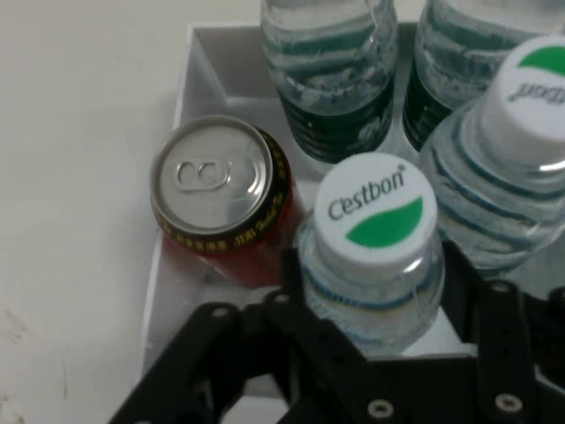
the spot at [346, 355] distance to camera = 10.7 cm
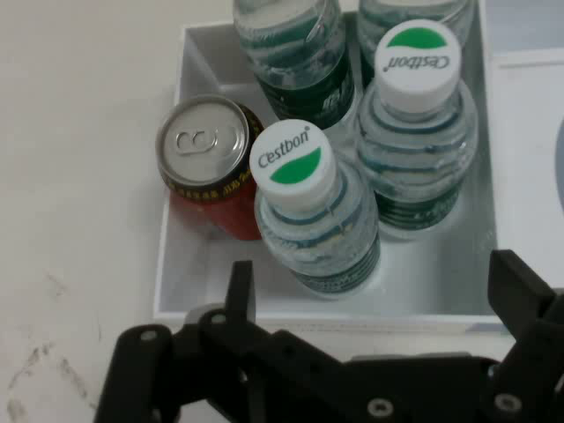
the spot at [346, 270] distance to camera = 28.7 cm
